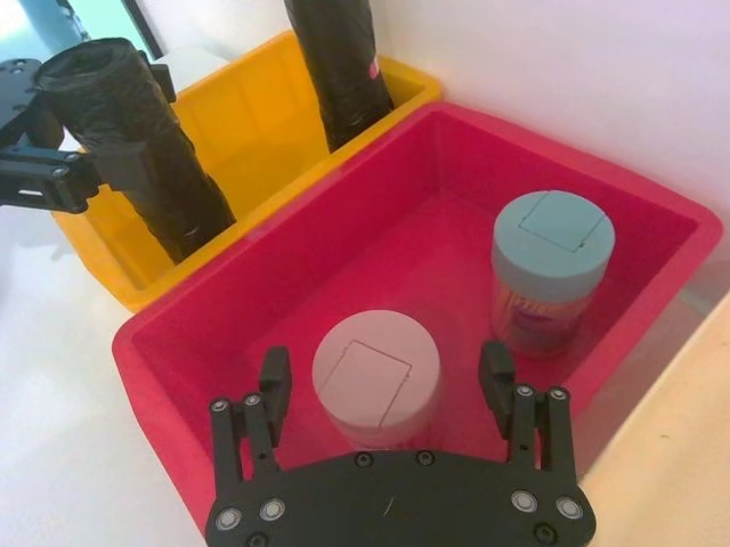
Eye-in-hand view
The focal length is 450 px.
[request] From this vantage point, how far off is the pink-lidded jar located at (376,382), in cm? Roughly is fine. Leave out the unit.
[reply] 16
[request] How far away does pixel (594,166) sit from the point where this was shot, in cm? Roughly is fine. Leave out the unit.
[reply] 23
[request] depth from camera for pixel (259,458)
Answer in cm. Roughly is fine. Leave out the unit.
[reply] 12
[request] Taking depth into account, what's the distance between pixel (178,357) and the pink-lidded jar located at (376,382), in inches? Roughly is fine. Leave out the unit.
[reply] 5
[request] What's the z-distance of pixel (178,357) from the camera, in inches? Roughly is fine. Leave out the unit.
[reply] 9
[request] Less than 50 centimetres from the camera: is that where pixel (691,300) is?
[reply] yes
